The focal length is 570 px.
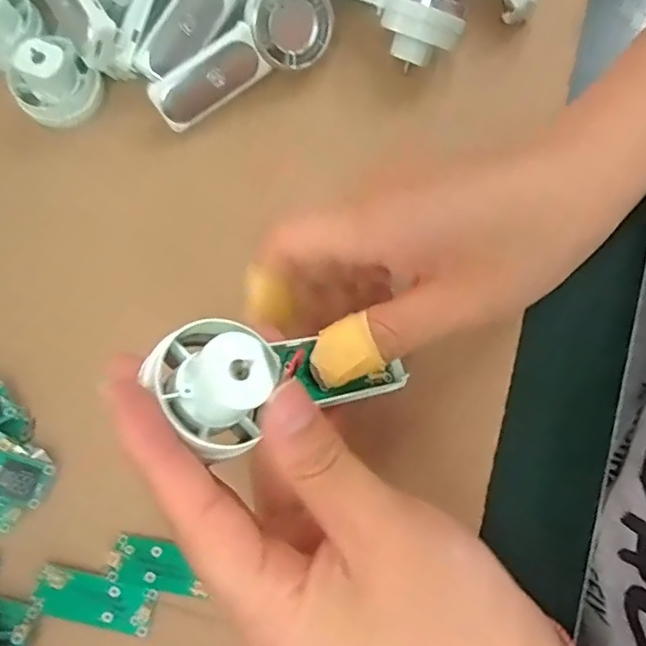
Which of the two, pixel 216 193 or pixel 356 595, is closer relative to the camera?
pixel 356 595

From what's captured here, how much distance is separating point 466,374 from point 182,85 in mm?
187

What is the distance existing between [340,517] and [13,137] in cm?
24.8

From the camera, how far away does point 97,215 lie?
0.279 m

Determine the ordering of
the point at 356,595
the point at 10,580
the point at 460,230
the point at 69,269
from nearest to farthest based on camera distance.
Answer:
the point at 356,595
the point at 460,230
the point at 10,580
the point at 69,269

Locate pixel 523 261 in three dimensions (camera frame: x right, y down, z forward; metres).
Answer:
(0.061, -0.019, 0.171)

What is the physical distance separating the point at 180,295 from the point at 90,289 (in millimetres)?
41

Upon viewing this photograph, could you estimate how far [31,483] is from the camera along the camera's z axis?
242 millimetres

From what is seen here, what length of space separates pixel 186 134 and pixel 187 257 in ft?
0.196

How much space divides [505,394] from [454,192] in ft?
0.384

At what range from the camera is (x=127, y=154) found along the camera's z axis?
0.918 ft

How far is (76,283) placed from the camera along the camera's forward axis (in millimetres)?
273

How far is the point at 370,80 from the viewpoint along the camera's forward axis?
292 millimetres

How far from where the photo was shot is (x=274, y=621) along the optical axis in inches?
5.60

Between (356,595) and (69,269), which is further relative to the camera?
(69,269)

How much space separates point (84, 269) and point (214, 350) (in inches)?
6.02

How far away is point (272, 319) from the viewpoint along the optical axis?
210 mm

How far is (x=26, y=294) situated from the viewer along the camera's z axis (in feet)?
0.880

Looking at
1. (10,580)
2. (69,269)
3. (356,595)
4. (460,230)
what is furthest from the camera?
(69,269)

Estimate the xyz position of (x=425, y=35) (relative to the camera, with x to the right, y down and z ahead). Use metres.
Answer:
(0.047, -0.132, 0.260)

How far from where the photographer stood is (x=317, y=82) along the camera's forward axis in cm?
29.1

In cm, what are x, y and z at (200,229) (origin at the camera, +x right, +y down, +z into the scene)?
(-6.1, -4.7, 28.5)
